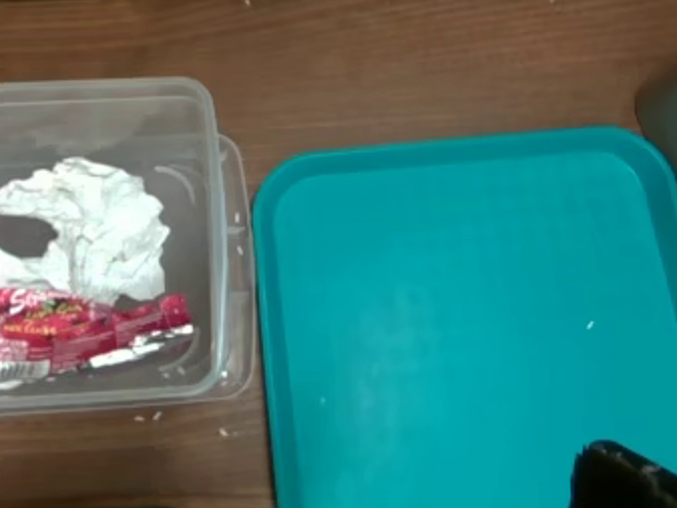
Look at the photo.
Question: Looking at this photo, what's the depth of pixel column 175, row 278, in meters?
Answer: 0.448

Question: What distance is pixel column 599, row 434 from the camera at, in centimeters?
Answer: 46.0

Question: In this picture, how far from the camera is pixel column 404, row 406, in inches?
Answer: 17.7

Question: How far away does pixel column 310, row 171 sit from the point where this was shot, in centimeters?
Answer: 47.5

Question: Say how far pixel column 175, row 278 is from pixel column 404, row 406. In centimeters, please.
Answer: 17.9

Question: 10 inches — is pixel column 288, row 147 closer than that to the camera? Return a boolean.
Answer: False

